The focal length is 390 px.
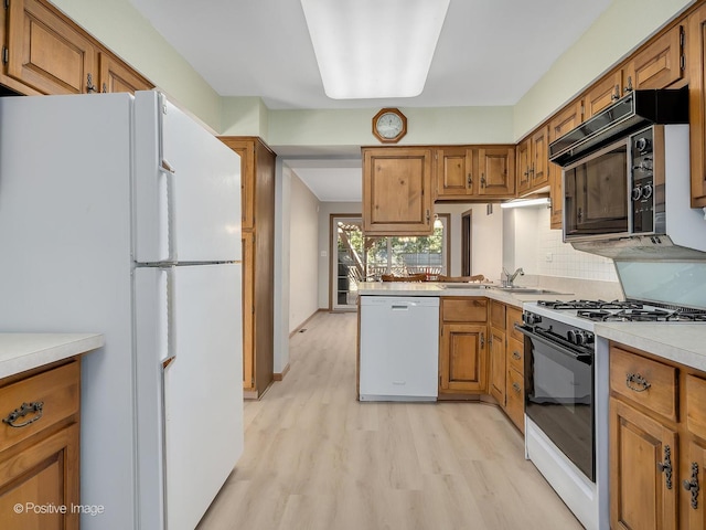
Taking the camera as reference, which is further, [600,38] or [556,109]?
[556,109]

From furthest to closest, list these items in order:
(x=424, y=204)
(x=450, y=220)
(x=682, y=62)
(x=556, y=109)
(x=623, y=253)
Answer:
(x=450, y=220) → (x=424, y=204) → (x=556, y=109) → (x=623, y=253) → (x=682, y=62)

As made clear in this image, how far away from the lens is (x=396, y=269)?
8.34 m

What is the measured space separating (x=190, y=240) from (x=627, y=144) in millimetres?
1855

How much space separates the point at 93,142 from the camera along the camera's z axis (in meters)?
1.31

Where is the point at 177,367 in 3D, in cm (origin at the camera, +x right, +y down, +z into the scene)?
(-63, 37, 141)

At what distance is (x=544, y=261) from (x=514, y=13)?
6.26 feet

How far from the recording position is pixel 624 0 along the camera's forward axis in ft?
6.24

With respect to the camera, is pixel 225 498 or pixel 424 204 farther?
pixel 424 204

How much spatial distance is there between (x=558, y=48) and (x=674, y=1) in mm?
890

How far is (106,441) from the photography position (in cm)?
130

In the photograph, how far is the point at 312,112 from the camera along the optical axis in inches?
134

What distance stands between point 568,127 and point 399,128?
132 cm

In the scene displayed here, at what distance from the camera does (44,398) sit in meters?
1.12

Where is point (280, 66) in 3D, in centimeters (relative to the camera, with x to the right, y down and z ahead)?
(-50, -136, 269)

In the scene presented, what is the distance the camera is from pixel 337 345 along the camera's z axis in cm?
526

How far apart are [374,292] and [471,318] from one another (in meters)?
0.79

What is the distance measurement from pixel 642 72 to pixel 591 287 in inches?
51.5

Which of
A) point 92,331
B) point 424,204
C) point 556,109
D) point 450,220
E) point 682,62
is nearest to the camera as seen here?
point 92,331

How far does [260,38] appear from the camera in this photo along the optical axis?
235 centimetres

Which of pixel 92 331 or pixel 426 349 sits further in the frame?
pixel 426 349

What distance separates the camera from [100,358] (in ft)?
4.28

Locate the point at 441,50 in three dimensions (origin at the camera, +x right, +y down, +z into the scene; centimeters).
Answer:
(56, -135, 246)
